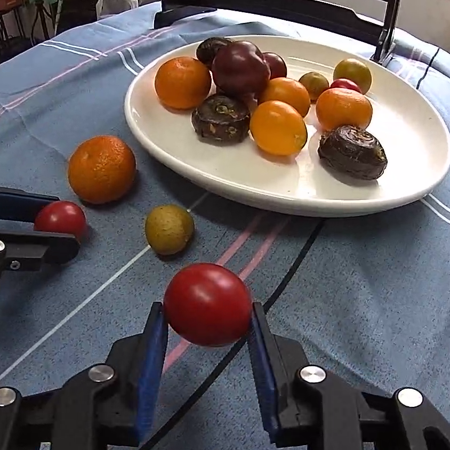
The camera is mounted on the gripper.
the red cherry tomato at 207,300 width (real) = 3.0 cm
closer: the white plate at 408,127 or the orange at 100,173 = the orange
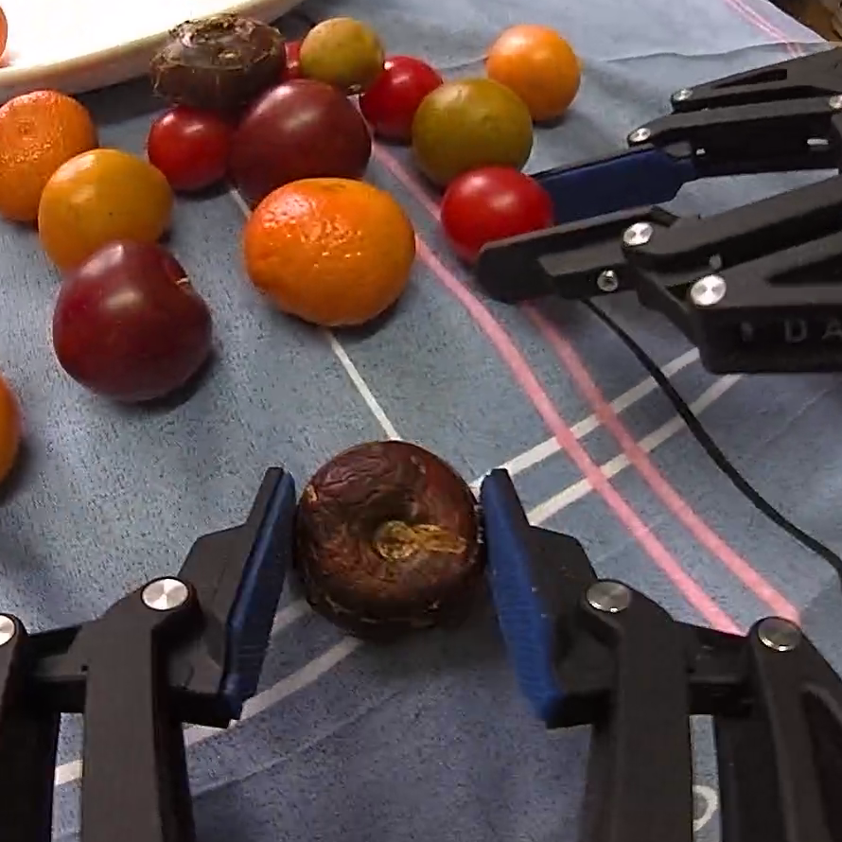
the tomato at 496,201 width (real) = 3.0 cm
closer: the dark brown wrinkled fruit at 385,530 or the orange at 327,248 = the dark brown wrinkled fruit
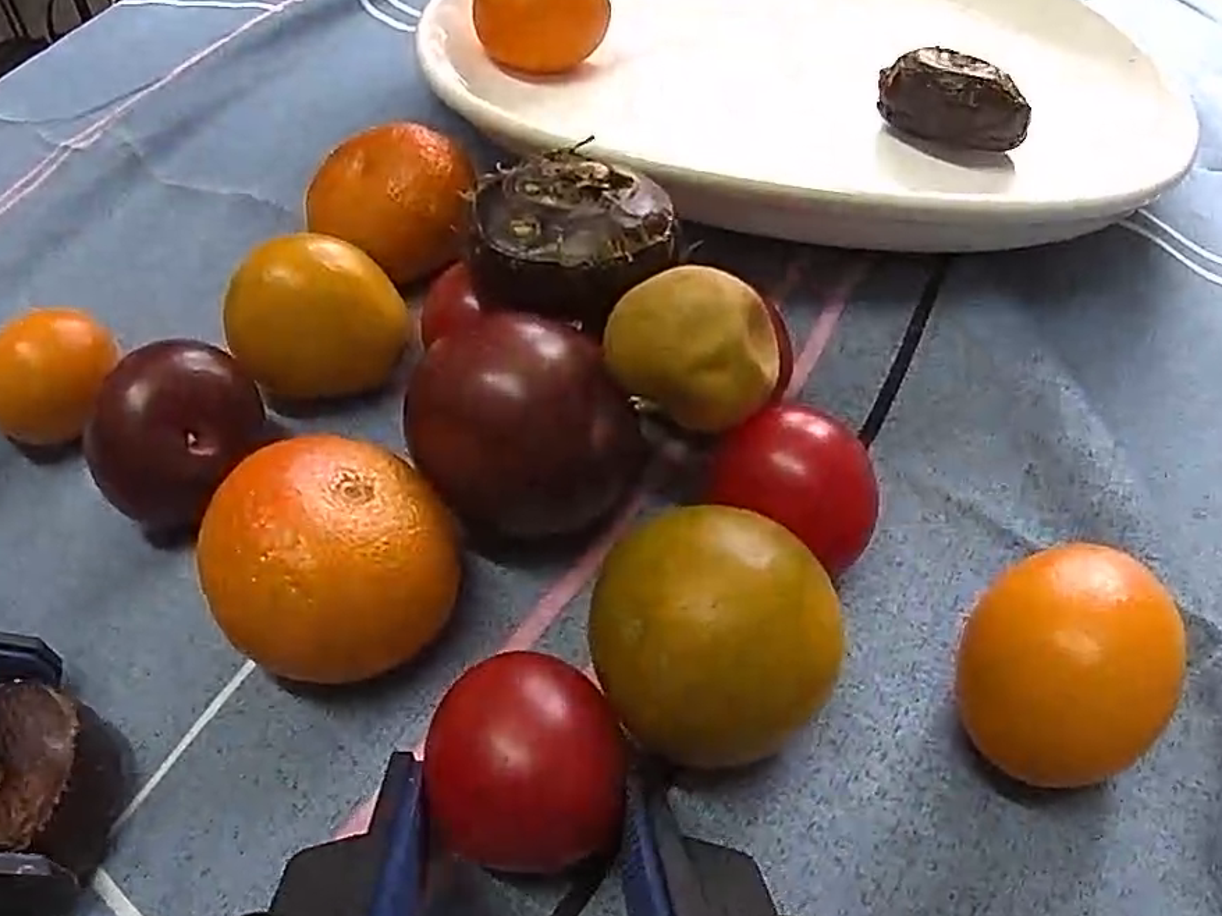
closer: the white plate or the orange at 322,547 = the orange
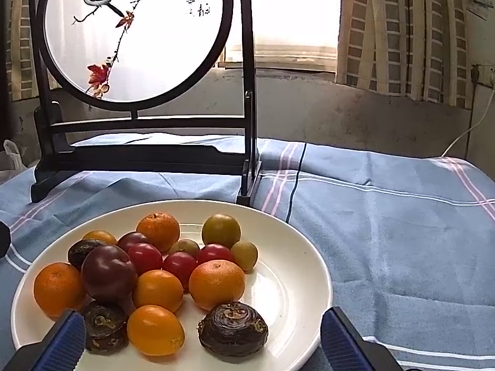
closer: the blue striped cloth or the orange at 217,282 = the orange
